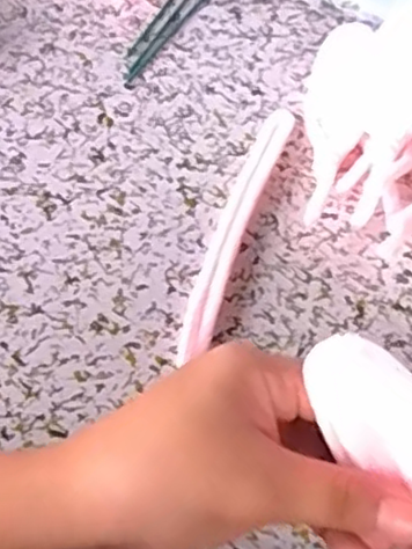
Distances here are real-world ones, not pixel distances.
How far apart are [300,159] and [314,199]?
0.112 ft

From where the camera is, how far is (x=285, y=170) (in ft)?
1.254

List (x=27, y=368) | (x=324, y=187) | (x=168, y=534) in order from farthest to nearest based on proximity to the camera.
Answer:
(x=324, y=187), (x=27, y=368), (x=168, y=534)

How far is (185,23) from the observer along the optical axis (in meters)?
0.417

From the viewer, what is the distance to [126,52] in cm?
40.8

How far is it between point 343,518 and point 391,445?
2.6cm

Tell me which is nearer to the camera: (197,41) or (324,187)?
(324,187)

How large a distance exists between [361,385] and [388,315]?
0.421 ft

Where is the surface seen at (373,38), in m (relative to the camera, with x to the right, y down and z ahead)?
(0.081, -0.116, 0.372)

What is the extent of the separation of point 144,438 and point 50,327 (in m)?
0.118

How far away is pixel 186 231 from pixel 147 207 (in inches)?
0.89

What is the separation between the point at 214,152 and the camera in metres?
0.385

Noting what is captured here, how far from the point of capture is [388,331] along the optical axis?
353 mm

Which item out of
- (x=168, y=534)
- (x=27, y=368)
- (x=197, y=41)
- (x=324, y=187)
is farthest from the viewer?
(x=197, y=41)

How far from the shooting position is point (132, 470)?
0.233 meters

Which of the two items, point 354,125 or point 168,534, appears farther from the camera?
point 354,125

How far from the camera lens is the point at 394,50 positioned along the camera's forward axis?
1.207 ft

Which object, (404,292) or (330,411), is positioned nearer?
(330,411)

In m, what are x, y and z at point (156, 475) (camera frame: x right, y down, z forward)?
(-0.015, 0.059, 0.231)

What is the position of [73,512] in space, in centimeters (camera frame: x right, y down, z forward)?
(-4.0, 7.0, 23.0)

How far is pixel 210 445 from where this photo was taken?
0.232 metres

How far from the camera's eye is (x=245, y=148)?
0.386 meters

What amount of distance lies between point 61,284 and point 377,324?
144 mm
